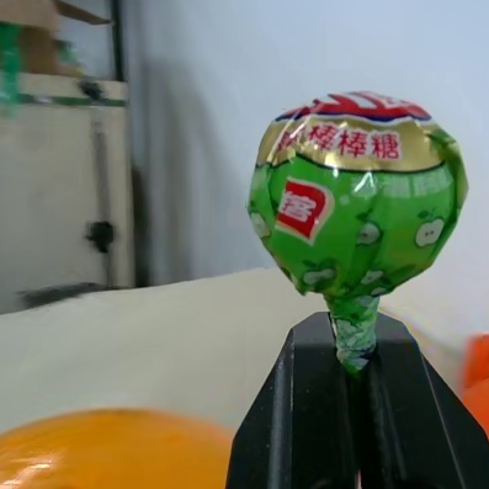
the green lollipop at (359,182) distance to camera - 6.2 cm
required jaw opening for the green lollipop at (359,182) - 3.0 cm
